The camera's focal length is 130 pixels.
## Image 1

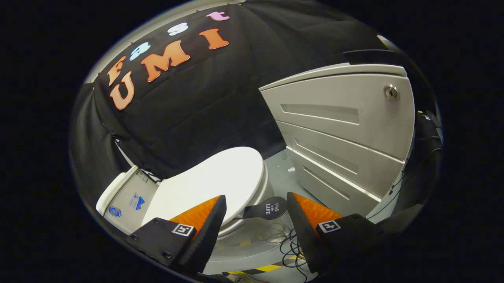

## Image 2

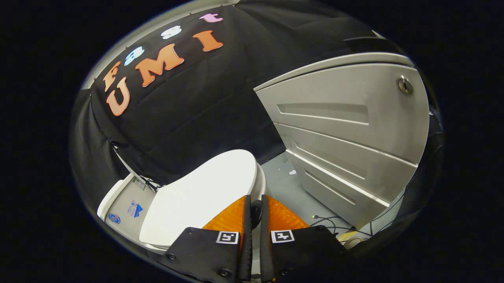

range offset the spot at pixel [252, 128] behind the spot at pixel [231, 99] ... 21 centimeters.
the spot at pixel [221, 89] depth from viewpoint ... 85 centimeters.
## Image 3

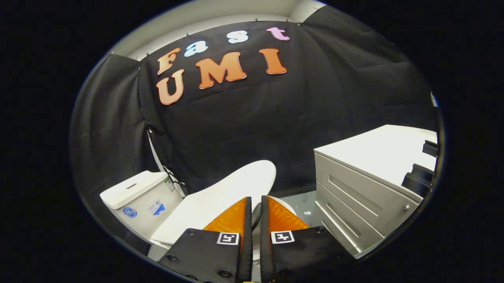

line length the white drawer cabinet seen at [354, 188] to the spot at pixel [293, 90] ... 91 centimeters.
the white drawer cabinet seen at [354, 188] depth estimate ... 23 centimeters.
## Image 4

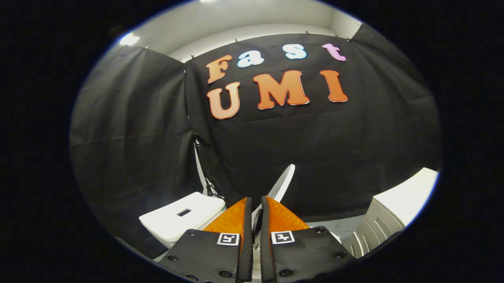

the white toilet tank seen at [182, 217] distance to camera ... 35 centimeters.
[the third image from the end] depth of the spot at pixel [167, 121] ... 85 centimeters.
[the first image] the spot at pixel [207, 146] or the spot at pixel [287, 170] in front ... The spot at pixel [287, 170].
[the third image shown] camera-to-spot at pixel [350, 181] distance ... 24 centimeters.
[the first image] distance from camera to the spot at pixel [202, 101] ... 89 centimeters.
